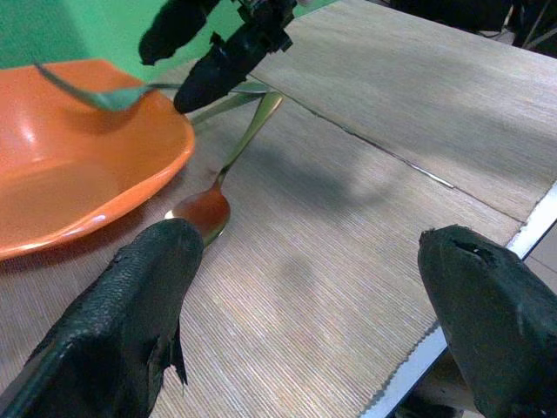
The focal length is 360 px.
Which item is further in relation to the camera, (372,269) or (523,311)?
(372,269)

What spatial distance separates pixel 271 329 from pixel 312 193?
10.3 centimetres

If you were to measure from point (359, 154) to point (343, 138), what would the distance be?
0.024 m

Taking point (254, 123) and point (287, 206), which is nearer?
point (287, 206)

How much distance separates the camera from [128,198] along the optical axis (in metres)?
0.211

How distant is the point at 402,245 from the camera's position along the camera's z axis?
8.88 inches

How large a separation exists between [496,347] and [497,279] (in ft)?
0.047

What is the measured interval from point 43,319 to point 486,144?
1.116 ft

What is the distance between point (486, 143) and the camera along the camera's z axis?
29.2 cm

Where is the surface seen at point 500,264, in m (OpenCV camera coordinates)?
(0.044, 0.011, 0.071)

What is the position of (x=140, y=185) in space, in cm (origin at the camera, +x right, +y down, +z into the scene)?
(-8.7, -1.4, 21.6)

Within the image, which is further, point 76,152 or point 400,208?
point 76,152

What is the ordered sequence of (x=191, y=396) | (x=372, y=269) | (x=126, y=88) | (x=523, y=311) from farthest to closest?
(x=126, y=88), (x=372, y=269), (x=191, y=396), (x=523, y=311)

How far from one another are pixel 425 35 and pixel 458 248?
0.447 meters

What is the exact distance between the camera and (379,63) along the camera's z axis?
15.38 inches

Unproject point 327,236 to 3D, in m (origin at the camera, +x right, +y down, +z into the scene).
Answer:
(0.029, 0.018, 0.230)

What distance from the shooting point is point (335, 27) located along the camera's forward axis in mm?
455

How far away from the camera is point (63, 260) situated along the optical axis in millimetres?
229

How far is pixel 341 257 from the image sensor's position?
22.0 cm

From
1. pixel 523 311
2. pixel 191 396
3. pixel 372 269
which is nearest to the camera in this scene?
pixel 523 311

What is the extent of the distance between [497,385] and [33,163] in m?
0.332

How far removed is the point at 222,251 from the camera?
0.226 metres

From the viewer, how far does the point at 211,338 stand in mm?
190
